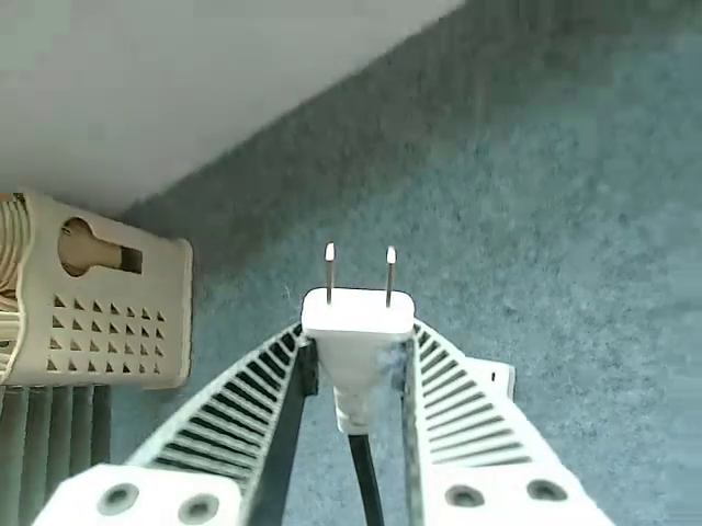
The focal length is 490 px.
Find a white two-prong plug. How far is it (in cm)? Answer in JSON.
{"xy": [354, 323], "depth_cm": 12.2}
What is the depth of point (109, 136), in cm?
44.0
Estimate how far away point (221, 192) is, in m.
0.481
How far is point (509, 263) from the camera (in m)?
0.329
